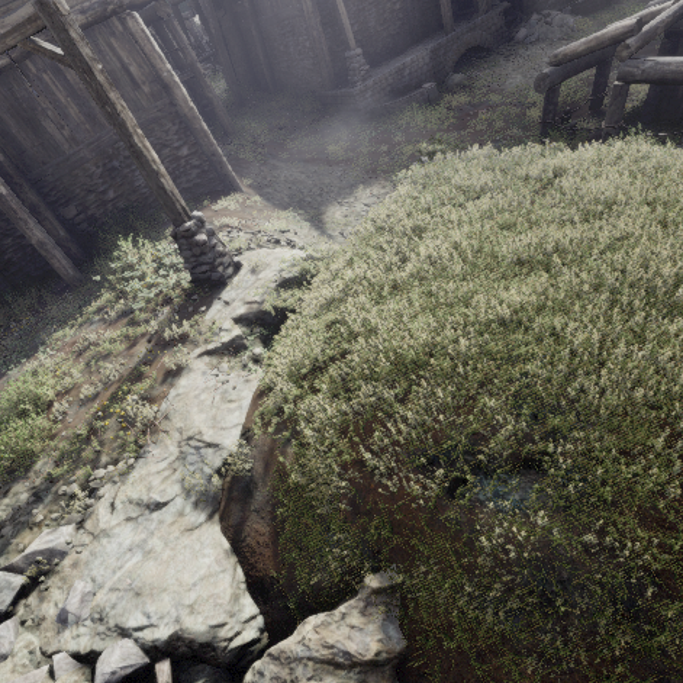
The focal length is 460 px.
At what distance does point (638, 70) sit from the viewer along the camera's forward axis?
11.9 m

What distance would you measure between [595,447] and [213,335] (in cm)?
598

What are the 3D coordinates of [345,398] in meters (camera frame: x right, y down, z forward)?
(0.05, 0.64, 5.21)

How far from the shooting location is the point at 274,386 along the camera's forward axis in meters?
6.25

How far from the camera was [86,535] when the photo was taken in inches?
211

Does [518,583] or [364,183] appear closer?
[518,583]

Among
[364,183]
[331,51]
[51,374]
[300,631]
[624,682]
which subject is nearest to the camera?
[624,682]

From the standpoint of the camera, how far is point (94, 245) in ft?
42.9

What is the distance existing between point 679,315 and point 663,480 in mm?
1642

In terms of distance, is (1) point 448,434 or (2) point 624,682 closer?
(2) point 624,682

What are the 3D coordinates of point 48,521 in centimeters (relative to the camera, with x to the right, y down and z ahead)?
(-357, 219, 557)

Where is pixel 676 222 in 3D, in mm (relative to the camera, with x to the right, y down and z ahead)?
(3573, -1264, 5016)

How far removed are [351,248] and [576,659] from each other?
19.7 feet

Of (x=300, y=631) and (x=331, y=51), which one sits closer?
(x=300, y=631)

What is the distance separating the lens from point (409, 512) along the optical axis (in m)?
4.26

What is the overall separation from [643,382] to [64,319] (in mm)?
10809

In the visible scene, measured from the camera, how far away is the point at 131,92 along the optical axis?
41.2 ft

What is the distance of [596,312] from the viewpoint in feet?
14.7

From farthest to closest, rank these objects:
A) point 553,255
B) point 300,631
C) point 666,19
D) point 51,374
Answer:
1. point 666,19
2. point 51,374
3. point 553,255
4. point 300,631

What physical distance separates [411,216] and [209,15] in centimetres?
2047

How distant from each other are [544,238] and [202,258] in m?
6.10

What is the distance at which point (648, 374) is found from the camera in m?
3.85

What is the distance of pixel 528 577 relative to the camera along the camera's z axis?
3.62 meters
